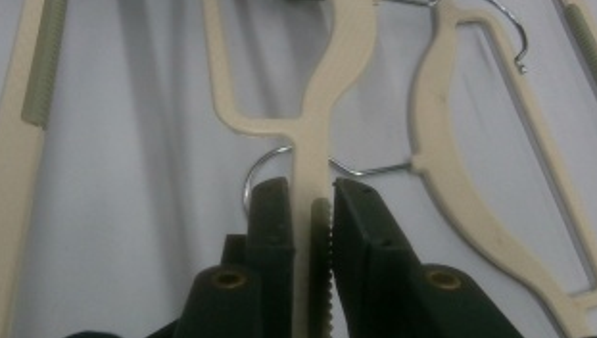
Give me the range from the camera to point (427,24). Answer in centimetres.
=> around 22.1 centimetres
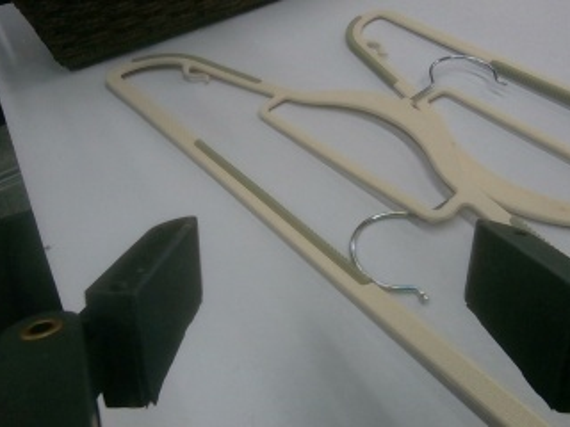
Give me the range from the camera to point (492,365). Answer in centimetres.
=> around 14.9 centimetres
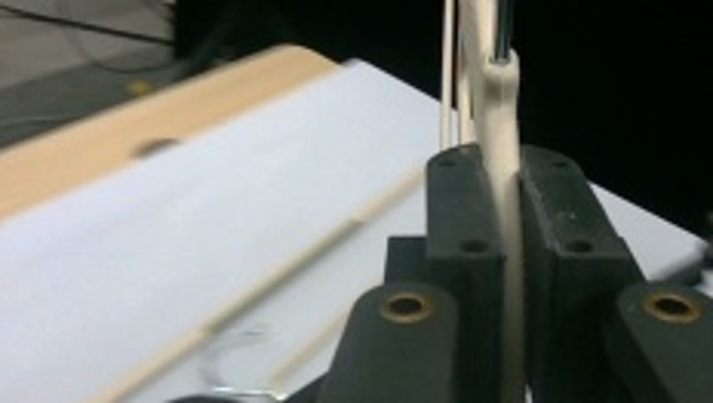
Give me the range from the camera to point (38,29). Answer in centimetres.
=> around 183.7 centimetres
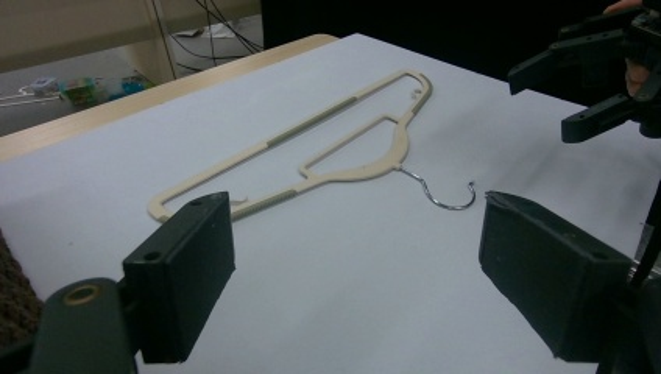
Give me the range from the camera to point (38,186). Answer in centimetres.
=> around 31.5 centimetres
